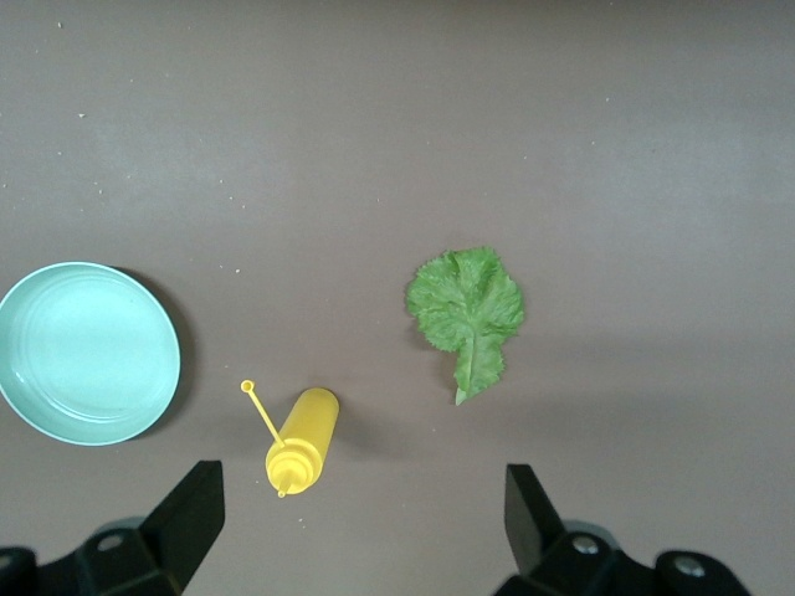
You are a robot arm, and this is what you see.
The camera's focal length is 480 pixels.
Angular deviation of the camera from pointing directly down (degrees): 7
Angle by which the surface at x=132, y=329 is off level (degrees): 2
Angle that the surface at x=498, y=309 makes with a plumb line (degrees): 84
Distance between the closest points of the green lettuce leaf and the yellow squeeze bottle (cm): 11.1
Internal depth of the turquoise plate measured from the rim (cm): 1.8
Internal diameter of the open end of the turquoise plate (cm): 18.9
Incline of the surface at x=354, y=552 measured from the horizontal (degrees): 0
